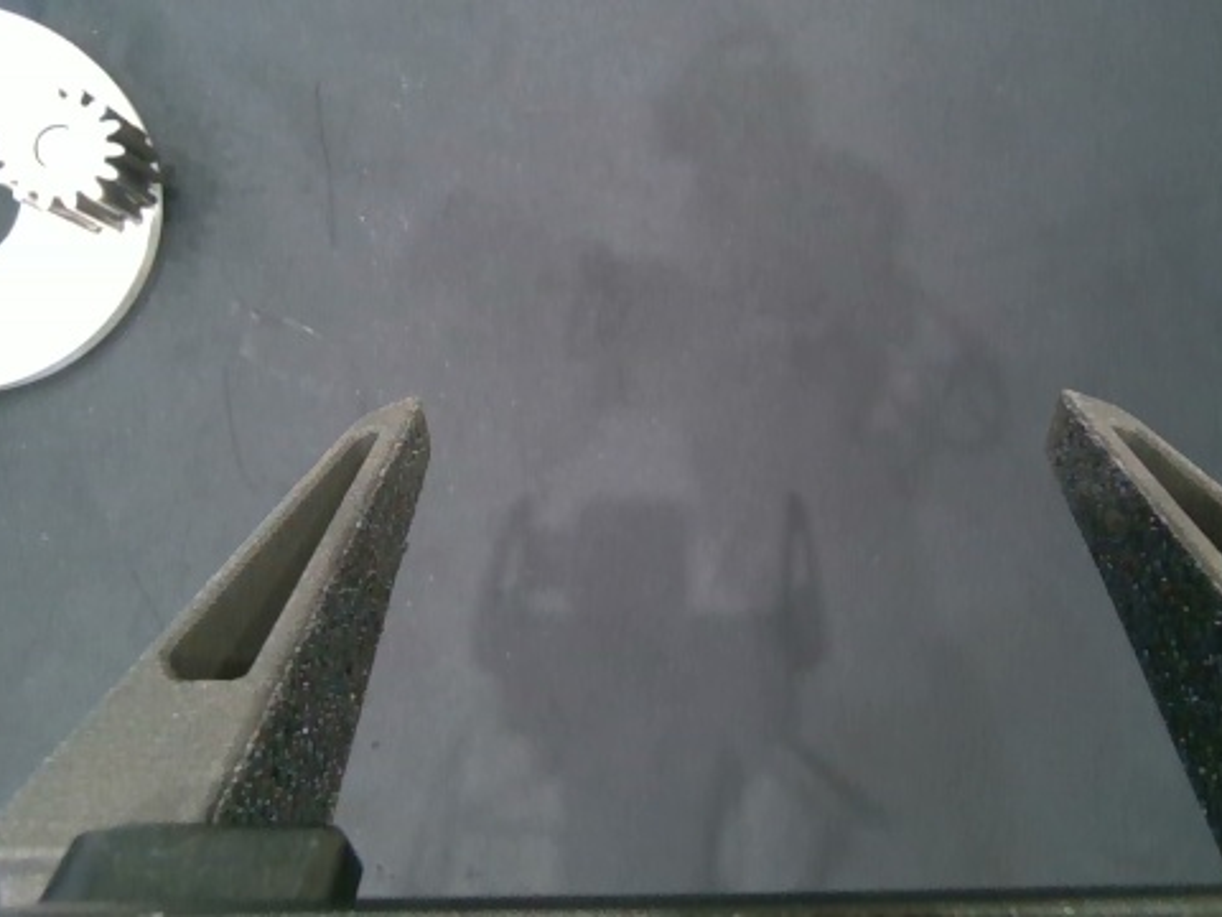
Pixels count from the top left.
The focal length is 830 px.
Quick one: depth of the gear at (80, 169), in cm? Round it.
29
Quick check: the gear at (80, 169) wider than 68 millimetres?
No
